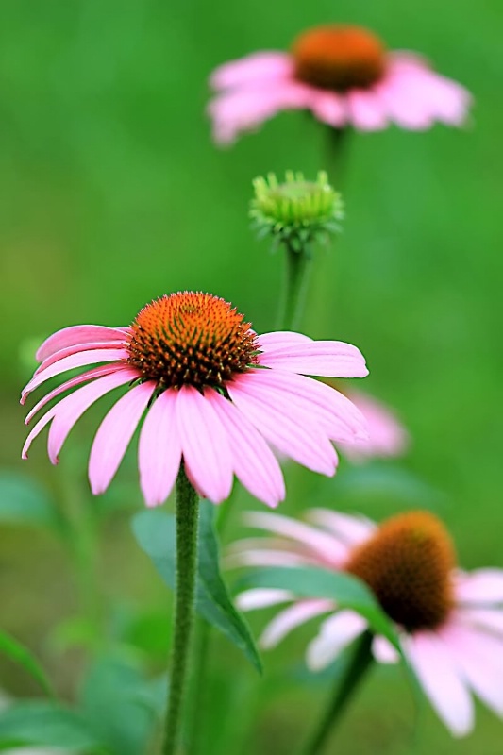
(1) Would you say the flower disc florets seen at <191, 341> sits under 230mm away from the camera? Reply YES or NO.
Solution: NO.
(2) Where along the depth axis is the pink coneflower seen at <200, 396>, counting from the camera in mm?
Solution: 448
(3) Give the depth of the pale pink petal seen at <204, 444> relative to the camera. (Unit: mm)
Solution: 423
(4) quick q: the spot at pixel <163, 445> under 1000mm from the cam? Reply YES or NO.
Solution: YES.
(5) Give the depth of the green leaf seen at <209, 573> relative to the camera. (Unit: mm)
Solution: 475
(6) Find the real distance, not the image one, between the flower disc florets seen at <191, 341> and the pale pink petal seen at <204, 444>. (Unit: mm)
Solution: 49
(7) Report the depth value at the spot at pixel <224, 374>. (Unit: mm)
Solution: 466
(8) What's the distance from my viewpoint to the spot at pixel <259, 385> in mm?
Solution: 453
